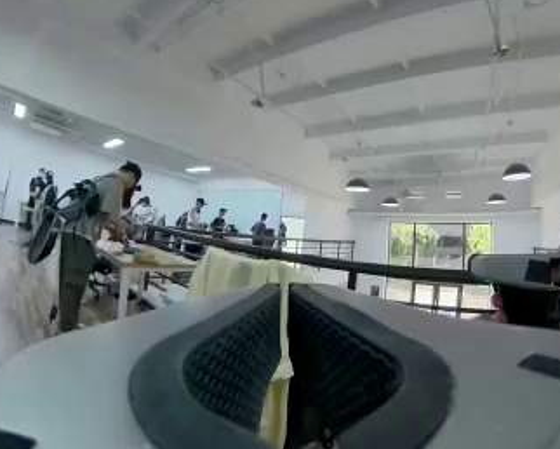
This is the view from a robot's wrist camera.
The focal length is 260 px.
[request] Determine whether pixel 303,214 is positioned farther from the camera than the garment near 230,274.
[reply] yes
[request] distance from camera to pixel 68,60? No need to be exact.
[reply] roughly 2.3 meters
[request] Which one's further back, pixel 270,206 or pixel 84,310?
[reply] pixel 270,206
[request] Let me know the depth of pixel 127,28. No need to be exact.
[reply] roughly 2.7 meters
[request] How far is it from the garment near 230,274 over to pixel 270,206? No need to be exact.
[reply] roughly 5.5 meters
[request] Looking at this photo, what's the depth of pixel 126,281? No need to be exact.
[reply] roughly 2.1 meters
